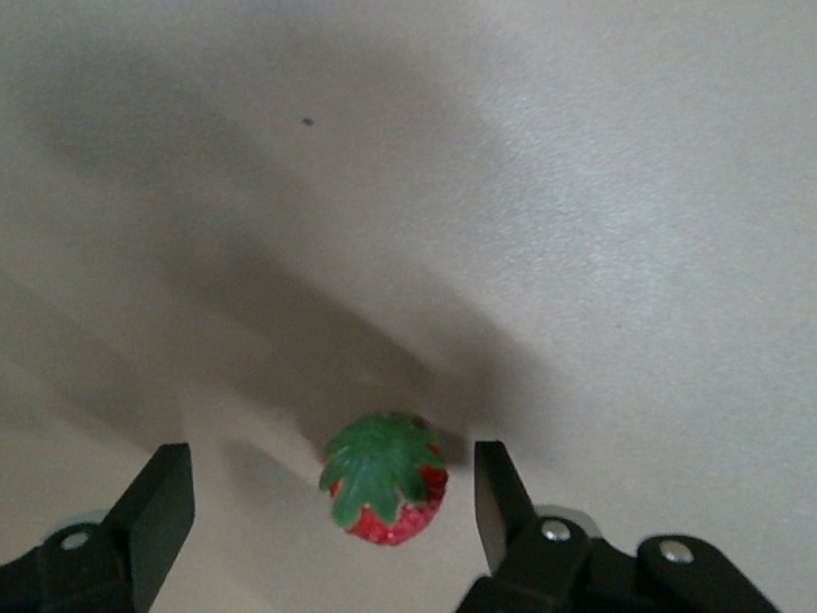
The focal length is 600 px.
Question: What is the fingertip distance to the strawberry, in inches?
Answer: 1.2 in

